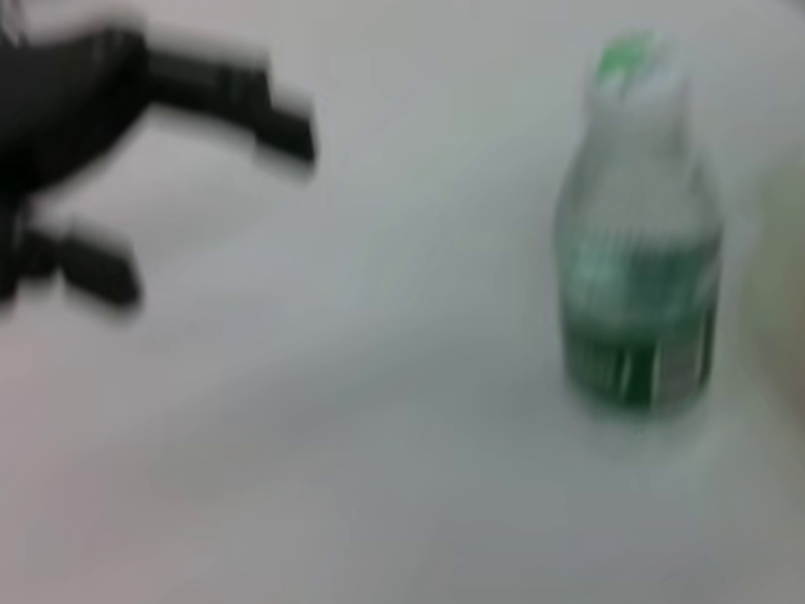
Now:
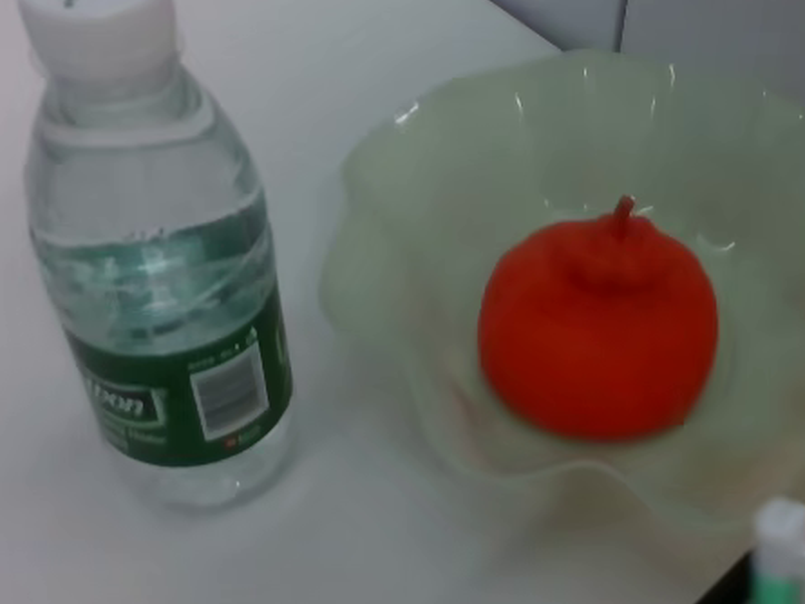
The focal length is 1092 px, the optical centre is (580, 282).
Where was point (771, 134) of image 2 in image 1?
out of view
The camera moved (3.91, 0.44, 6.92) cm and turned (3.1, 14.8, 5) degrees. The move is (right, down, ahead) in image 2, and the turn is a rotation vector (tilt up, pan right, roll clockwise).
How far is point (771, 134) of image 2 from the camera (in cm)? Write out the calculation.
In image 1: out of view, so can't triangulate
Depth ≈ 43.9 cm
